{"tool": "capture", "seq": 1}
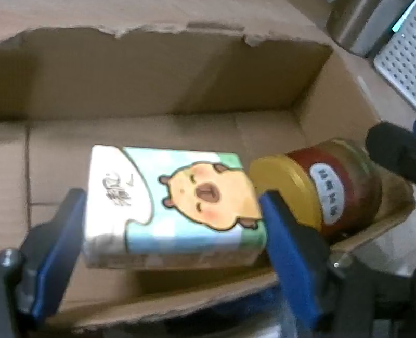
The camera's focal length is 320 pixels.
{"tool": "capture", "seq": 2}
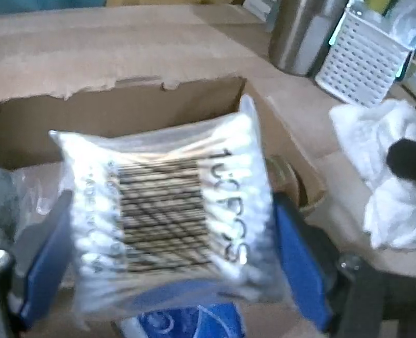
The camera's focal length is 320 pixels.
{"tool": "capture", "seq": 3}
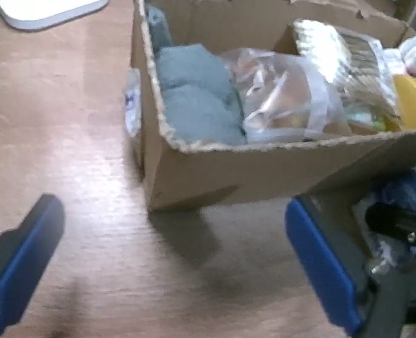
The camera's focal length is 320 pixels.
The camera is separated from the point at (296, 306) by 158 millimetres.
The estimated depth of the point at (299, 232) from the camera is 109 millimetres.
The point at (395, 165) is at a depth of 191 millimetres.
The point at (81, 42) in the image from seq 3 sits 221 millimetres from the camera.
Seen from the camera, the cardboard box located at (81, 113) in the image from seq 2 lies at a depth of 212 millimetres.
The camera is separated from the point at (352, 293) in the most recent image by 72 millimetres.
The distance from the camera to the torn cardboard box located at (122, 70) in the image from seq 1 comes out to 160 millimetres.
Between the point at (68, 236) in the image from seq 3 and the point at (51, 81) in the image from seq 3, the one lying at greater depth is the point at (51, 81) in the image from seq 3.
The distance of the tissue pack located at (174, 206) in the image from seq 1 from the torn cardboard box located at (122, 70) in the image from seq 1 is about 90 millimetres.
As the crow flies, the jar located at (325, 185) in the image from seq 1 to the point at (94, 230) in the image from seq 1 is 108 millimetres.
